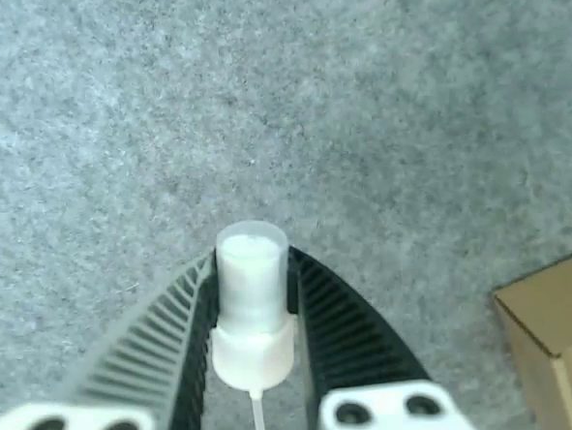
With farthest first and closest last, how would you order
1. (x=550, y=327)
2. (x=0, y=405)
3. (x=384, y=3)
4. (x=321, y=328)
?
(x=0, y=405) → (x=550, y=327) → (x=384, y=3) → (x=321, y=328)

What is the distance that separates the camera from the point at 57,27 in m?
0.176

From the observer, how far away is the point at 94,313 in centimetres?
22.2

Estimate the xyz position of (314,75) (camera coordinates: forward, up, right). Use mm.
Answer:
(189, 61, 12)

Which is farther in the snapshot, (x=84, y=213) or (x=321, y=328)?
(x=84, y=213)

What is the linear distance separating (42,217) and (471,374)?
24.1 centimetres

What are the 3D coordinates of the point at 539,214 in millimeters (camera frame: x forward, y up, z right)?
(219, 0, 125)

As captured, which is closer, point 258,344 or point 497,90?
point 258,344

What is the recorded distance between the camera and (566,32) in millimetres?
190

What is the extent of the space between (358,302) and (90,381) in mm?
60

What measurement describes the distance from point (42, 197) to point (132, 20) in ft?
0.293

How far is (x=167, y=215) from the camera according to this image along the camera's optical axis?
20.6 centimetres

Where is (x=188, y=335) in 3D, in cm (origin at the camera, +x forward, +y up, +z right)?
(9.5, -2.6, -2.1)

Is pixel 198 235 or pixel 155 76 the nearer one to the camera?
pixel 155 76

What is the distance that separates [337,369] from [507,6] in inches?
6.87

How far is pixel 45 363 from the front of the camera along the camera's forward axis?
0.229m

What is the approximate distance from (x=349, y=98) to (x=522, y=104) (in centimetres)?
7.9

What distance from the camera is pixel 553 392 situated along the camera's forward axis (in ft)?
0.700

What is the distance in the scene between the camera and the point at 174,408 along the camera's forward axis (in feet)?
0.256

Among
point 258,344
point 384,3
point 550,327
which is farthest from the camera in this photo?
point 550,327

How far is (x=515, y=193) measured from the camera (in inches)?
8.43

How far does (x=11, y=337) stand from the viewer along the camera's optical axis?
0.728ft

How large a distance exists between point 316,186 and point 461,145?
6.9cm
